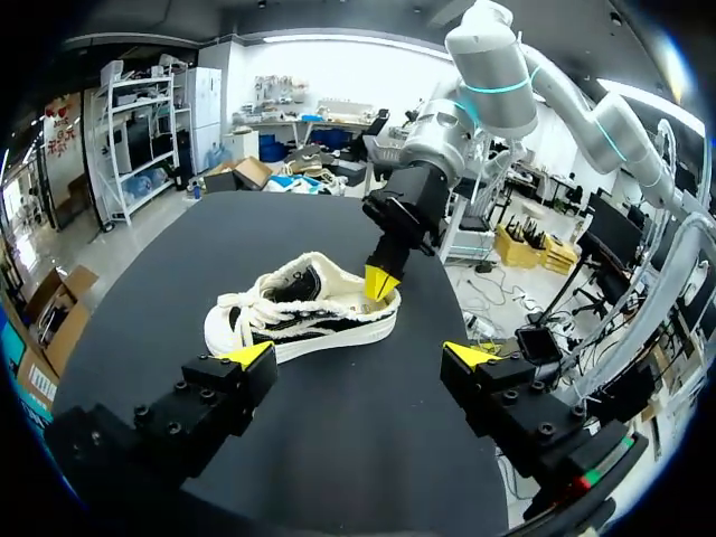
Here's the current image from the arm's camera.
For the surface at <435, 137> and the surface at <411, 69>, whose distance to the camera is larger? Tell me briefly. My answer is the surface at <411, 69>.
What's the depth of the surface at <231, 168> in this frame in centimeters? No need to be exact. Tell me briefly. I'd say 128 centimeters.
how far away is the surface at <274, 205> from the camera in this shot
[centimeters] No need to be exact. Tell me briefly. Roughly 61 centimeters.
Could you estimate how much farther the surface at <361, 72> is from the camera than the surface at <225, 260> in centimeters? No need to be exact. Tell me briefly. By about 297 centimeters.
